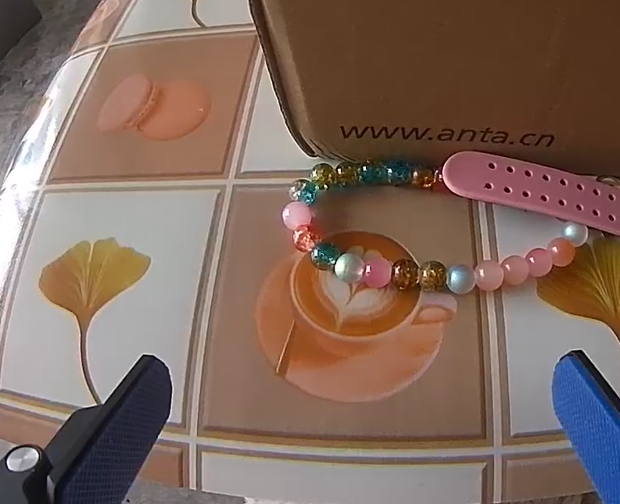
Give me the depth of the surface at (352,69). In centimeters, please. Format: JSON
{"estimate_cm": 12.3}
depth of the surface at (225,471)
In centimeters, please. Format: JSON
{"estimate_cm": 13.9}
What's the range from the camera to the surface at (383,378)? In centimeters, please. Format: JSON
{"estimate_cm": 14.4}
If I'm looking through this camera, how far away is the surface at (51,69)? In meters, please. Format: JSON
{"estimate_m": 1.074}
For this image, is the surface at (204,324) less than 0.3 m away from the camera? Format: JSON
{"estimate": true}
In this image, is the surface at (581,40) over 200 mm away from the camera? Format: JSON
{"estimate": false}
